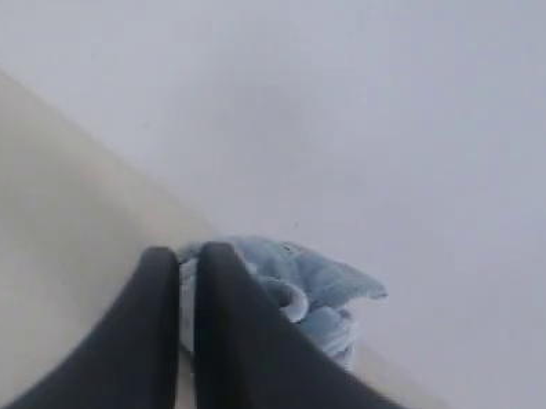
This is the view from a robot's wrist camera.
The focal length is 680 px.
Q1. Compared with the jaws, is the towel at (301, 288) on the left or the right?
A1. Looks like right.

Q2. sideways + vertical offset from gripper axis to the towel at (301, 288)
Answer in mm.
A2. Move 91 mm to the right and 231 mm down.

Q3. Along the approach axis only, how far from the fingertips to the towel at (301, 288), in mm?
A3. It's 374 mm.

